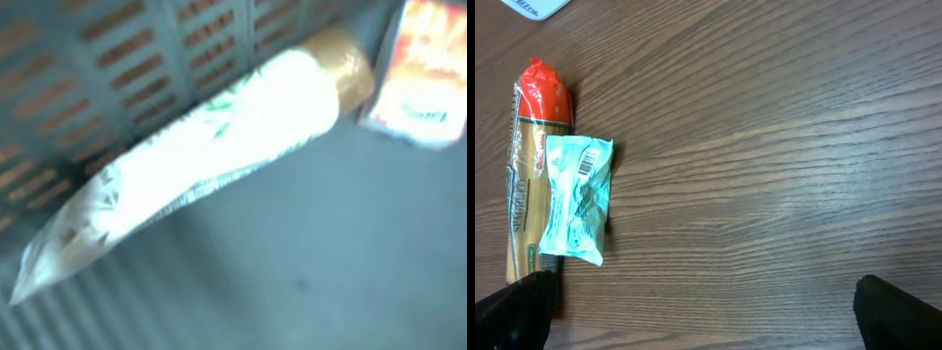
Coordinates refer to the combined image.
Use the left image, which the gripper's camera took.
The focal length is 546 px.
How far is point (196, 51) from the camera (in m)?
0.241
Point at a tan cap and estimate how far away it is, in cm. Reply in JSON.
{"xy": [344, 69], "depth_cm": 28.6}
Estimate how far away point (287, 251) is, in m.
0.315
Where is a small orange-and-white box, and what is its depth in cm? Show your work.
Position in the image: (432, 64)
Endpoints: (406, 140), (453, 1)
Size in pixels = √((453 - 406)² + (140 - 1)²) = 147 px
True size ≈ 8.2 cm
Depth = focal length · true size / size in pixels = 546 · 8.2 / 147 = 30.5 cm
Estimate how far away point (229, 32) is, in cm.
24.2
